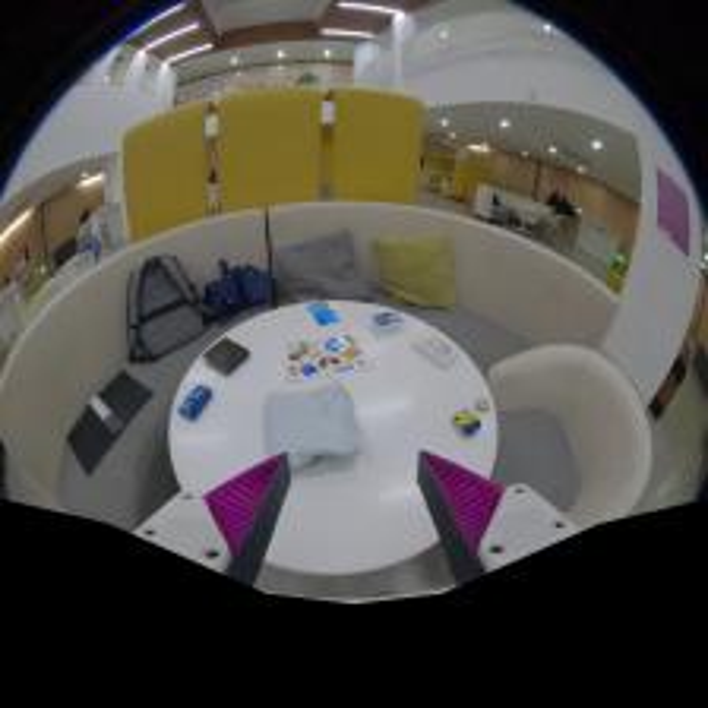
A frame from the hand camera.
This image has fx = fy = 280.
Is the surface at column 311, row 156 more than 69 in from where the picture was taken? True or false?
False.
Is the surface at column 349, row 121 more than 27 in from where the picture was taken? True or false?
True.
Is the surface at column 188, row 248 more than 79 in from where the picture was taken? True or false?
False.
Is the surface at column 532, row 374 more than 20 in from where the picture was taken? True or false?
True.
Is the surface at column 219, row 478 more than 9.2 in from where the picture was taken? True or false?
True.
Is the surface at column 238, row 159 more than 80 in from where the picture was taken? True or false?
False.
